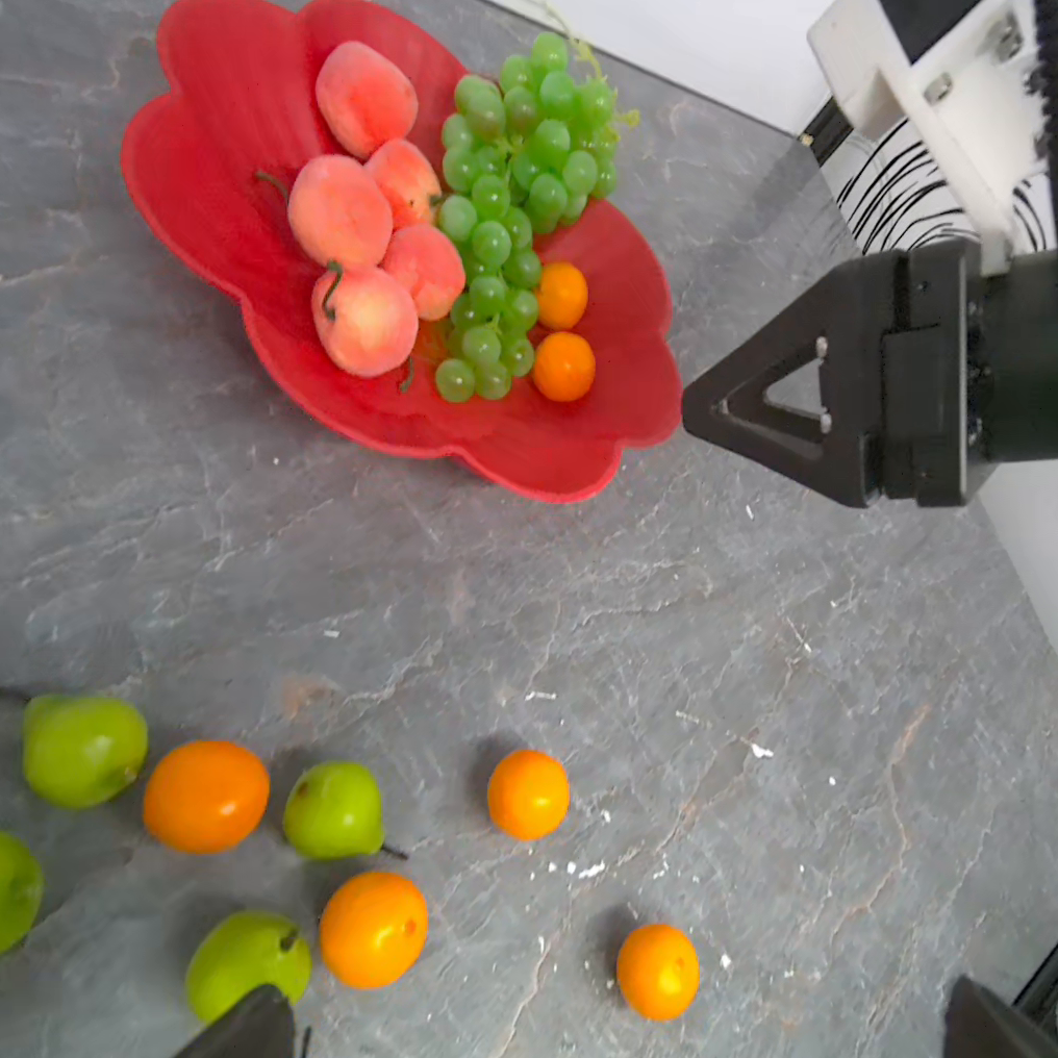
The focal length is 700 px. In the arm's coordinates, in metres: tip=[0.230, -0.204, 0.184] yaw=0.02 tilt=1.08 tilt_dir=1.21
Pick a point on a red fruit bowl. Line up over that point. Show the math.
Red fruit bowl: at (213, 144)
Going straight down, the gripper lands at: (311, 1011)
Error right in the picture ~ -0.103 m
Error up in the picture ~ 0.292 m
Picture right, in the arm's axes = (cos(yaw), sin(yaw)) = (cos(0.02), sin(0.02)) = (1.000, 0.020)
Picture up, in the arm's axes = (-sin(yaw), cos(yaw)) = (-0.020, 1.000)
Move = error right * picture right + error up * picture up = -0.103 * (1.000, 0.020) + 0.292 * (-0.020, 1.000) = (-0.109, 0.290) m
Target = tip + move = (0.230, -0.204) + (-0.109, 0.290) = (0.121, 0.086) m
Distance to move = sqrt((-0.109)**2 + 0.290**2) = 0.310 m
Lined up already (within 0.02 m)? 0.310 >= 0.02, so no
